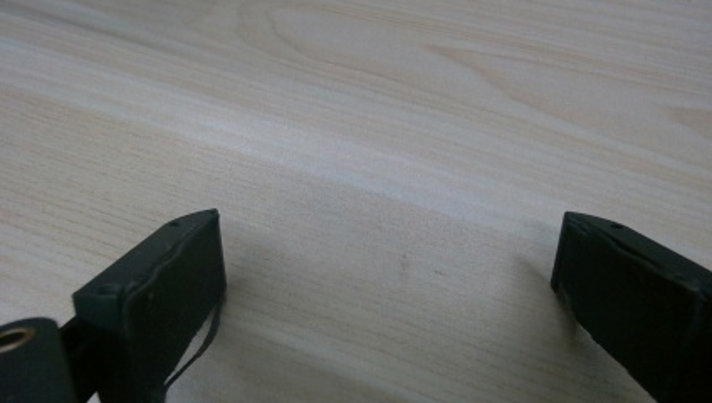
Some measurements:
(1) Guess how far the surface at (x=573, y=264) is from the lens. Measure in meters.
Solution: ~0.081 meters
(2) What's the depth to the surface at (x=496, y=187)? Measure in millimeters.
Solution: ~114 millimeters
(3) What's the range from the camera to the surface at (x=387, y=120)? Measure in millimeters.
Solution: ~126 millimeters
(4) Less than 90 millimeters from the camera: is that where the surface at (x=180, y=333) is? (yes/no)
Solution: yes
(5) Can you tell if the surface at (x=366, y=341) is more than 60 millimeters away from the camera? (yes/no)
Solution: yes
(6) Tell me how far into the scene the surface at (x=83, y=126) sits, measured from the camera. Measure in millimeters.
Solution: ~125 millimeters
